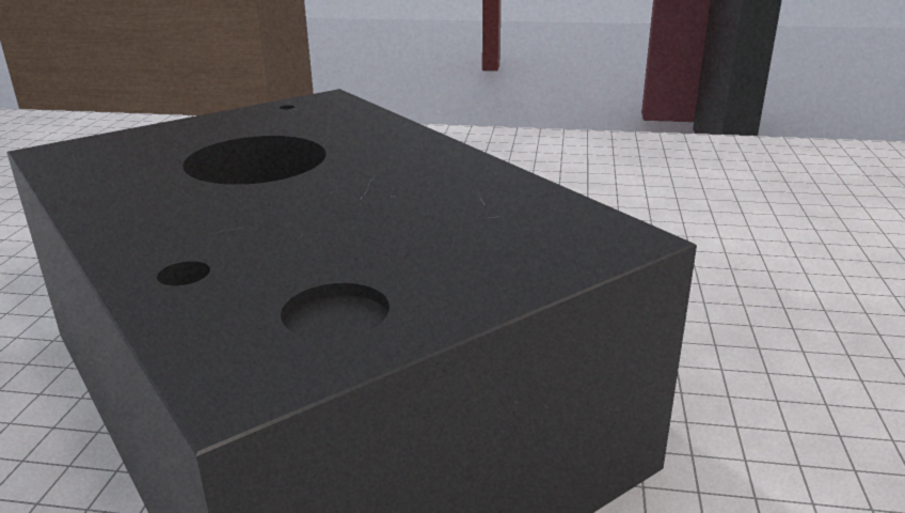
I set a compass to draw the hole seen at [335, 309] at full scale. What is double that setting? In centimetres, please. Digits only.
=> 2.4
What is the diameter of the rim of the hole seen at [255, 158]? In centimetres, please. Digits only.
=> 4.7
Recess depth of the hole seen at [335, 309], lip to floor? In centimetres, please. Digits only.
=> 0.3
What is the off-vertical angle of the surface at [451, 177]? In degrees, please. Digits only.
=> 90
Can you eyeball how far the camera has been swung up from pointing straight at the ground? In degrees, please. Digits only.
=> 63
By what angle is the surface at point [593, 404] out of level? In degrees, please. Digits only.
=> 90
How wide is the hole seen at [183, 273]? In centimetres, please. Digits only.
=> 1.2
